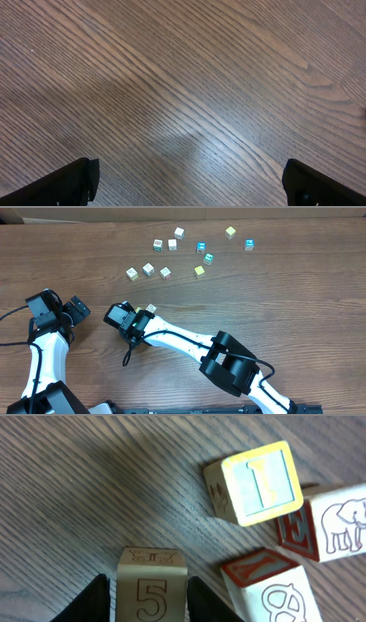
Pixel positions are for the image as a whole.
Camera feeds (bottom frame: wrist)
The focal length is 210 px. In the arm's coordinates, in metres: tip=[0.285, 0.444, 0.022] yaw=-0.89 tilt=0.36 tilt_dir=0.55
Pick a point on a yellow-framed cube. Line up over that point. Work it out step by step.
Yellow-framed cube: pixel (261, 483)
Spot straight below the gripper: (153, 586)
Error right in the image: about 0.044 m
Error up in the image: about 0.047 m
Image right, in the arm's axes = (cos(yaw), sin(yaw)) = (cos(-0.89), sin(-0.89)) = (0.629, -0.777)
Image up, in the arm's axes = (-sin(yaw), cos(yaw)) = (0.777, 0.629)
Move = error right * image right + error up * image up = 0.044 * (0.629, -0.777) + 0.047 * (0.777, 0.629) = (0.064, -0.005) m
New position = tip + move = (0.285, 0.444) + (0.064, -0.005) = (0.349, 0.439) m
Length of the move = sqrt(0.064^2 + (-0.005)^2) = 0.064 m
Lined up before moving (within 0.02 m)? 0.064 >= 0.02, so no
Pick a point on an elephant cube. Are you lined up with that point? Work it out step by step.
Elephant cube: pixel (339, 525)
Spot straight below the gripper: (153, 586)
Error right in the image: about 0.079 m
Error up in the image: about 0.029 m
Image right, in the arm's axes = (cos(yaw), sin(yaw)) = (cos(-0.89), sin(-0.89)) = (0.629, -0.777)
Image up, in the arm's axes = (-sin(yaw), cos(yaw)) = (0.777, 0.629)
Move = error right * image right + error up * image up = 0.079 * (0.629, -0.777) + 0.029 * (0.777, 0.629) = (0.072, -0.043) m
New position = tip + move = (0.285, 0.444) + (0.072, -0.043) = (0.357, 0.401) m
Length of the move = sqrt(0.072^2 + (-0.043)^2) = 0.084 m
Lined up (within 0.02 m)? 0.084 >= 0.02, so no
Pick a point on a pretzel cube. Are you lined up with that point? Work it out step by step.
Pretzel cube: pixel (274, 594)
Spot straight below the gripper: (153, 586)
Error right in the image: about 0.053 m
Error up in the image: about -0.002 m
Image right, in the arm's axes = (cos(yaw), sin(yaw)) = (cos(-0.89), sin(-0.89)) = (0.629, -0.777)
Image up, in the arm's axes = (-sin(yaw), cos(yaw)) = (0.777, 0.629)
Move = error right * image right + error up * image up = 0.053 * (0.629, -0.777) + (-0.002) * (0.777, 0.629) = (0.032, -0.042) m
New position = tip + move = (0.285, 0.444) + (0.032, -0.042) = (0.317, 0.402) m
Length of the move = sqrt(0.032^2 + (-0.042)^2) = 0.053 m
Lined up (within 0.02 m)? 0.053 >= 0.02, so no
